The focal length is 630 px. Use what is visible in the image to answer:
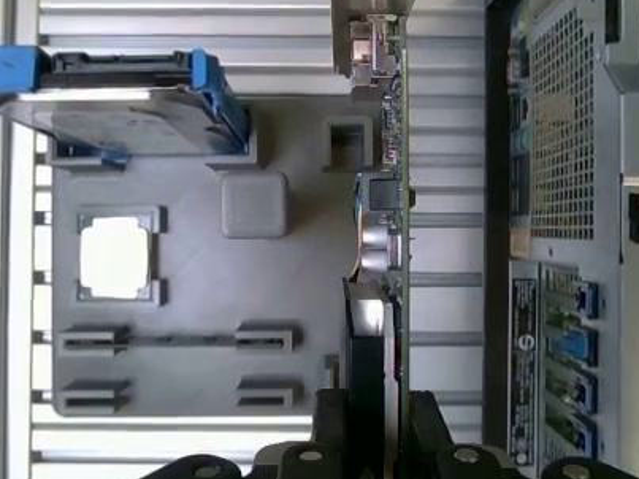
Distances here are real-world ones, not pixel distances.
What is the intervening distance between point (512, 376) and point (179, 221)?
23.5 centimetres

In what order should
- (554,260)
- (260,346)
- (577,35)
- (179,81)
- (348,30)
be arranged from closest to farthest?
(348,30)
(179,81)
(577,35)
(554,260)
(260,346)

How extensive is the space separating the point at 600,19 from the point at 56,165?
1.001ft

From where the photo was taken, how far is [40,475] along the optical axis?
42.2cm

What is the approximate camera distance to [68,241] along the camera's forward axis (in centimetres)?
41.0

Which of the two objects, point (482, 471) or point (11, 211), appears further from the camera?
point (11, 211)

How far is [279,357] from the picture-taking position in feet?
1.35

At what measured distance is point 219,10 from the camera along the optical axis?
41.5cm

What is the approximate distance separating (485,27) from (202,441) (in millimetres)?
326

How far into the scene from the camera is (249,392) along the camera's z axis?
390mm

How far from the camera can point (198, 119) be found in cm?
30.3

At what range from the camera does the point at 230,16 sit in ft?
1.36

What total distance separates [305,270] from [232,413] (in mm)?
104

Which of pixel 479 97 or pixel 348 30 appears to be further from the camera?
pixel 479 97

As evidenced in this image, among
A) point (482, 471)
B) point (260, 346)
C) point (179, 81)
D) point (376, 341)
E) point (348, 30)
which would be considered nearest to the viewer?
point (482, 471)

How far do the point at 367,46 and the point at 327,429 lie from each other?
0.338 ft

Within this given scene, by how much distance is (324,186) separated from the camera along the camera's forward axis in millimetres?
409

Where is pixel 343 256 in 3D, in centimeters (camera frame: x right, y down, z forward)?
(1.6, 1.0, 41.0)

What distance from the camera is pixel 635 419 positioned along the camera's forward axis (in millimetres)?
243

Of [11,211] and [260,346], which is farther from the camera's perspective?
[11,211]

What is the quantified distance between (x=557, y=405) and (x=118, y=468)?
0.28 m

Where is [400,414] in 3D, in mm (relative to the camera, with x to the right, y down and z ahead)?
(19, 42, 152)

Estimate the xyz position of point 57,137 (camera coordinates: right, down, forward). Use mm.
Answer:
(-145, -57, 348)
